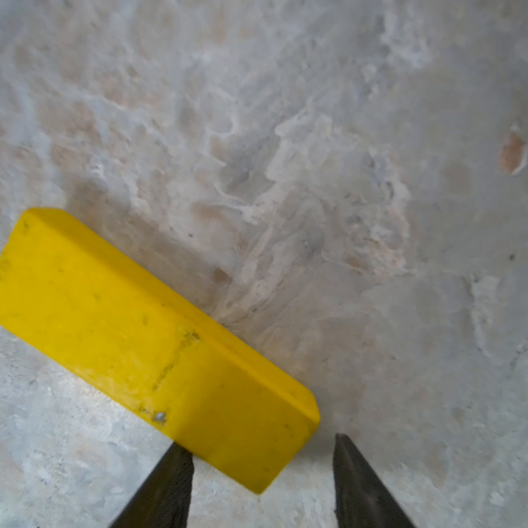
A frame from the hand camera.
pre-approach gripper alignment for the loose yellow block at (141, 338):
left 3.0 cm, then up 4.2 cm
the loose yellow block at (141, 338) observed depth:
7.6 cm
